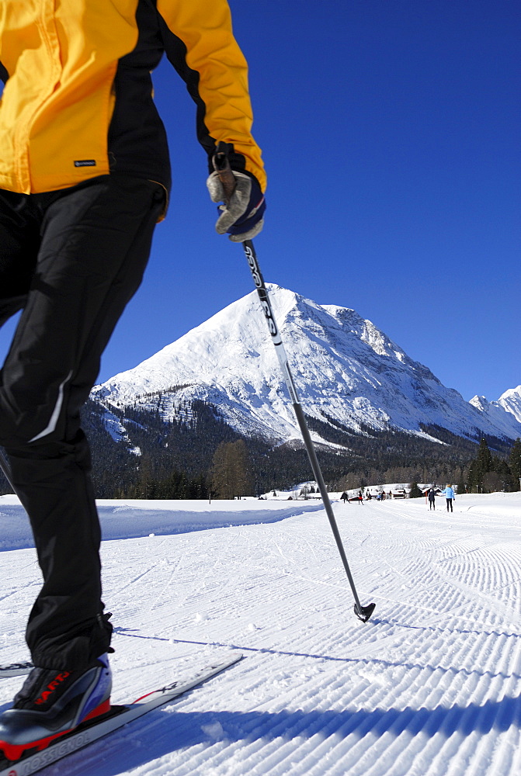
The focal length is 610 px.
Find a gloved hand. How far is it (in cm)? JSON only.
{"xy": [238, 207], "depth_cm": 138.6}
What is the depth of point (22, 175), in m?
1.202
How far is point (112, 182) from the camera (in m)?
1.194
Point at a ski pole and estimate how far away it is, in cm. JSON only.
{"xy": [291, 388], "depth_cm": 192.6}
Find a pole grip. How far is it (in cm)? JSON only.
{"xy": [224, 172], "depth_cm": 135.1}
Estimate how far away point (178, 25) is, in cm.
134.1
